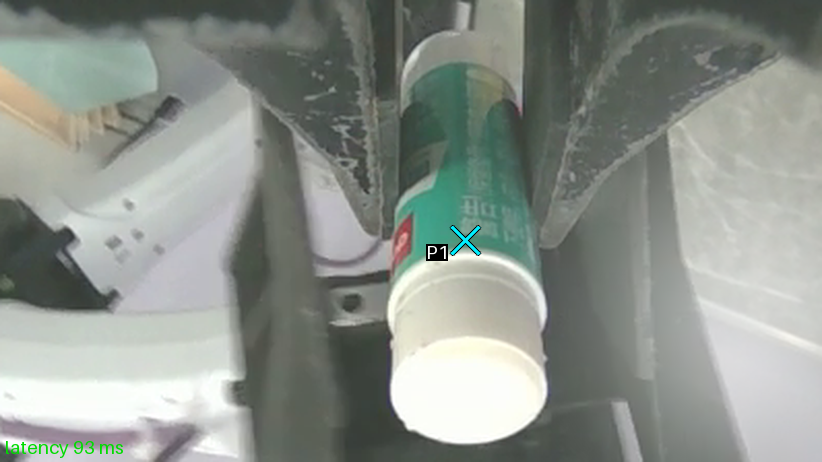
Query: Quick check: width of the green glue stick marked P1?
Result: 17 millimeters
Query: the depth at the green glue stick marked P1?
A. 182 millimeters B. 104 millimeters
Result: B.
